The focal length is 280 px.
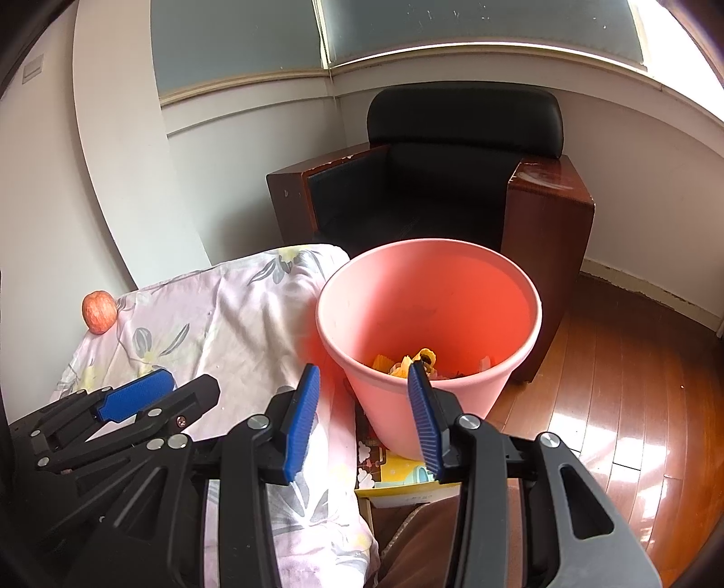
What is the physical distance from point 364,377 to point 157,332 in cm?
34.3

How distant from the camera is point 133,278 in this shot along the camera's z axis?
25.66 inches

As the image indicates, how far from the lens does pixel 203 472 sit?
6.1 centimetres

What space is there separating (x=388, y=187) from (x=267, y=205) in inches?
23.04

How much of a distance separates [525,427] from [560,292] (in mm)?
365

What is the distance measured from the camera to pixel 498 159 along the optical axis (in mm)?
790

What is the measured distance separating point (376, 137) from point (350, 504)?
1.222m

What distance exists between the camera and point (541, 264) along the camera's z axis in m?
0.476

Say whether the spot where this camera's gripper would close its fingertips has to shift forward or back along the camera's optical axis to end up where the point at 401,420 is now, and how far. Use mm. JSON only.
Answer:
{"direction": "forward", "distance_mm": 117}

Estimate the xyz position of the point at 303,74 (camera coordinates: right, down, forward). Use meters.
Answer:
(-0.292, -1.102, 1.026)

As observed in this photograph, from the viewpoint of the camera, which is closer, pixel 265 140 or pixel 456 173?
pixel 456 173

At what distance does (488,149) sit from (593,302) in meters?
0.757

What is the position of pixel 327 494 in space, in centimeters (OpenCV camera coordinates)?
(-2.8, 15.6, 18.0)

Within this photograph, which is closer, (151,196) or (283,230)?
(151,196)

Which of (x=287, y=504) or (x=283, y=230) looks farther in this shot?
(x=283, y=230)

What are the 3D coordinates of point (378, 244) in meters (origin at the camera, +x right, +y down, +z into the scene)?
(0.041, -0.136, 0.702)

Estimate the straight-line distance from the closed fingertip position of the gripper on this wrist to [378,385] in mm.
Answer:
75

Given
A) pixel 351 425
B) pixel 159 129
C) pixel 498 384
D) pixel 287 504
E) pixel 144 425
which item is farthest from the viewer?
pixel 159 129

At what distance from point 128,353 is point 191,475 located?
396 millimetres

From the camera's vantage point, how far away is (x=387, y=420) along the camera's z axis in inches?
10.31

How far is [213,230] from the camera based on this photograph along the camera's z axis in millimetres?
1062

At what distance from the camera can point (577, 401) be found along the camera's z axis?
1.937ft

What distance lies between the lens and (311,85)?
1.103m

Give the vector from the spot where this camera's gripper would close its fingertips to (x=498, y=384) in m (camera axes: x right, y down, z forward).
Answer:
(0.112, 0.036, 0.076)

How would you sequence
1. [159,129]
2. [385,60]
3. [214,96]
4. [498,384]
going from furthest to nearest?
[385,60], [214,96], [159,129], [498,384]

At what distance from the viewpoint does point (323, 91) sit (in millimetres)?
1171

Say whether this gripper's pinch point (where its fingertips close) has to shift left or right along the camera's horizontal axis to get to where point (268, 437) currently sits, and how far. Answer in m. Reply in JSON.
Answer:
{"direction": "left", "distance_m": 0.030}
